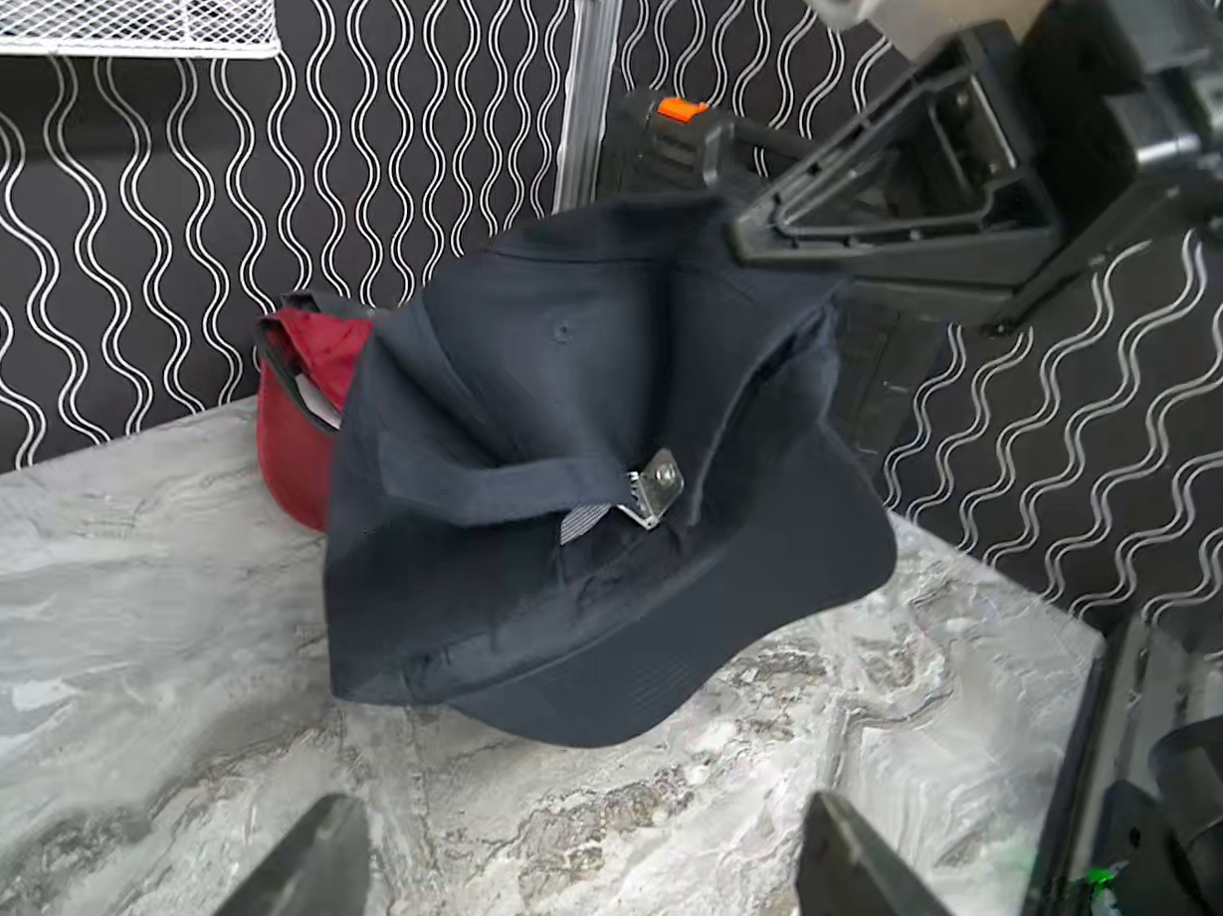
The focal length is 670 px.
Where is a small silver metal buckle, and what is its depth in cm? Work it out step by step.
Position in the image: (655, 484)
Edges: (630, 516), (673, 457)
Size in the image = √((673 − 630)² + (516 − 457)²) = 73 px
Physical size ≈ 2.4 cm
Distance = focal length × physical size / size in the image = 670 × 2.4 / 73 = 22.0 cm
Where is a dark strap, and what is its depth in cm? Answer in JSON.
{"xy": [470, 497], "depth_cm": 22.0}
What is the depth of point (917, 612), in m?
0.570
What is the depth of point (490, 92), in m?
0.739
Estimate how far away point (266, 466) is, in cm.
52.9
